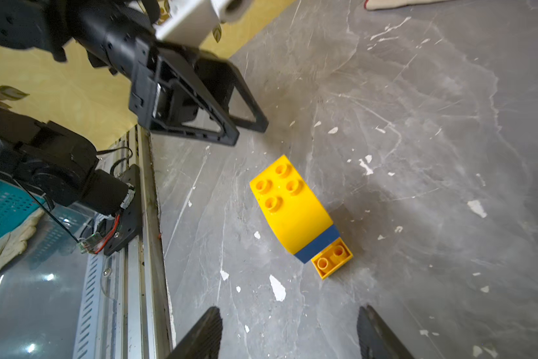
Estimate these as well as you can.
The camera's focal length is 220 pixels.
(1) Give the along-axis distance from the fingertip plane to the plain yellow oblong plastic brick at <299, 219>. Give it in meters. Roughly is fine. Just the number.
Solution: 0.05
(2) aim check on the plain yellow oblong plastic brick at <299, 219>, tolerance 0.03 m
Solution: yes
